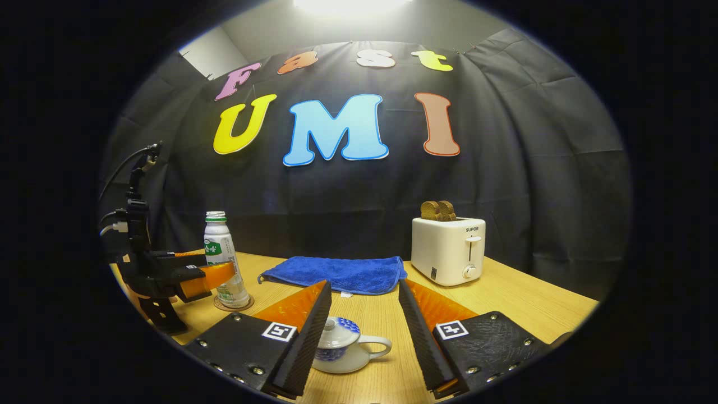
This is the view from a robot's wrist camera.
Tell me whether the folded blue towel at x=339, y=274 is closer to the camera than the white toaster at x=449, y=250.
no
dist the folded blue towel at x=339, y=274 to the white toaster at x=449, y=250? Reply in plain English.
Best guess: 27.1 cm.
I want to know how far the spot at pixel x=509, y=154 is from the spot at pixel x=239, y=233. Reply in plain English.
Just about 115.6 cm.
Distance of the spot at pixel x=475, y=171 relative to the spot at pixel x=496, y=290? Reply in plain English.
It's about 56.0 cm.
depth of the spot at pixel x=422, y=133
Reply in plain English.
Somewhere near 62.9 cm.
